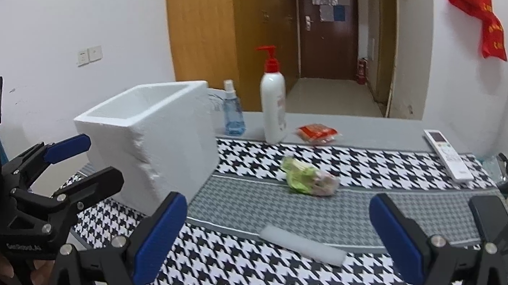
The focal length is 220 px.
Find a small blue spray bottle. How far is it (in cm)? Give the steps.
Location: (232, 107)
Opposite edges: (231, 80), (235, 135)
Apparent size = √((235 − 231)² + (135 − 80)²) = 55 px
Actual size ≈ 12.9 cm
Depth = focal length × actual size ÷ apparent size = 220 × 12.9 ÷ 55 = 51.6 cm
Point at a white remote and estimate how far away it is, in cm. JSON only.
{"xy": [450, 159], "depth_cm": 33.1}
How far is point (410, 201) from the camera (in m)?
0.284
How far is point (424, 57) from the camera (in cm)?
113.0
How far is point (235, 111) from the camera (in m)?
0.493
